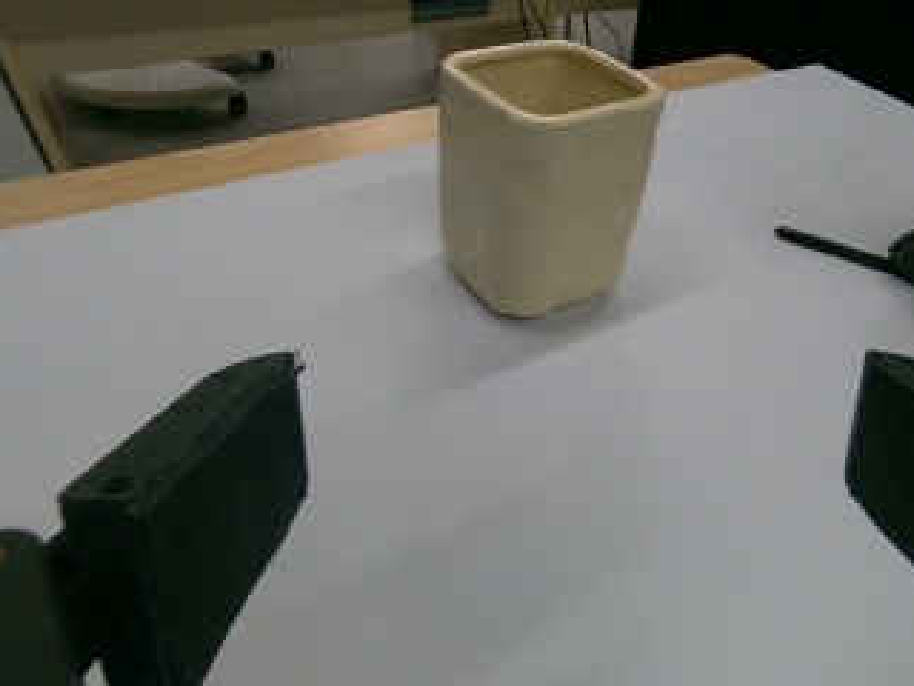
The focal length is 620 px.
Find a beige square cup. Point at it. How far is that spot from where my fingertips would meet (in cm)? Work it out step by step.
Where the fingertips would meet: pixel (564, 384), depth ≈ 11.4 cm
Beige square cup: pixel (509, 221), depth ≈ 27.1 cm
Ahead = object depth − fingertip depth = 27.1 − 11.4 = 15.7 cm
Right of the fingertips ≈ -1.1 cm
Down from the fingertips ≈ -6.0 cm
Distance = √(ahead² + right² + down²) = √(15.7² + (-1.1)² + (-6.0)²) = 16.8 cm
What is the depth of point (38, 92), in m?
1.220
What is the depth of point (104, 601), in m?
0.061
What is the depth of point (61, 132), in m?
1.405
